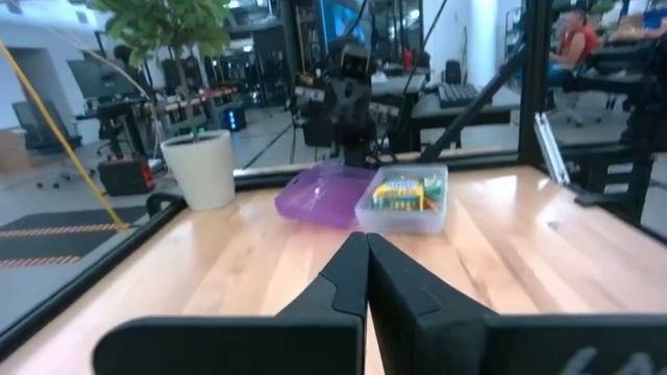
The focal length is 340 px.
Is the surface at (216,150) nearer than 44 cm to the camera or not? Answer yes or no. no
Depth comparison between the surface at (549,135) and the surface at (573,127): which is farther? surface at (573,127)
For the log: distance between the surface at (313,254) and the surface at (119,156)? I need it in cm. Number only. 405.9
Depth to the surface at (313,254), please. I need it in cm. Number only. 47.4
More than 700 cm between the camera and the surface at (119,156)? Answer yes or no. no
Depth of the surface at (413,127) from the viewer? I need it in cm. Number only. 108.0
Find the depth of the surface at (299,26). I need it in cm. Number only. 108.1
